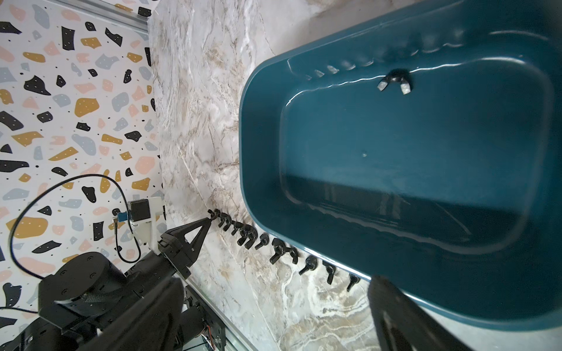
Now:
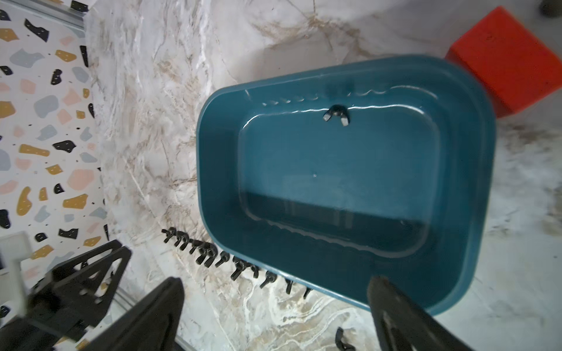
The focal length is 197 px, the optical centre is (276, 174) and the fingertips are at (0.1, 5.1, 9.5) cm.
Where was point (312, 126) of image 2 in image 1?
[364, 98]
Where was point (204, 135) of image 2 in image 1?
[246, 115]
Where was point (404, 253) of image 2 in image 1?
[485, 249]
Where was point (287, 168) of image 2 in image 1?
[331, 147]
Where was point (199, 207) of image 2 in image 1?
[241, 189]
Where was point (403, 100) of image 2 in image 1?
[492, 50]
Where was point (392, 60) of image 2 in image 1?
out of view
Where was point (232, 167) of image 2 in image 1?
[273, 149]
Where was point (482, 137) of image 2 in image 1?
out of view
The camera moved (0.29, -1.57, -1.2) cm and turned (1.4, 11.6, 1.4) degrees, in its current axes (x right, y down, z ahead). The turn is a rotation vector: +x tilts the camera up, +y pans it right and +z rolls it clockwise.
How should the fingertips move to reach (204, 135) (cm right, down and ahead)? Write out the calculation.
Match in image 1: (246, 115)
Lens distortion: small, but non-square pixels can throw off triangulation
Depth ≈ 22.8 cm
Right of the camera ≈ -8.4 cm
Down from the camera ≈ -4.2 cm
Offset = (right, down, depth) − fingertips = (-8.4, -4.2, 22.8) − (0.1, 5.1, 9.5) = (-8.5, -9.3, 13.3) cm
Would the fingertips close on that exact spot? no
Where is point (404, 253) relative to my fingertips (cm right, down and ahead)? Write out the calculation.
Match in image 1: (485, 249)
Lens distortion: small, but non-square pixels can throw off triangulation
Depth ≈ 18.2 cm
Right of the camera ≈ 11.8 cm
Down from the camera ≈ 6.8 cm
Offset = (right, down, depth) − fingertips = (11.8, 6.8, 18.2) − (0.1, 5.1, 9.5) = (11.7, 1.7, 8.7) cm
Would the fingertips close on that exact spot? no
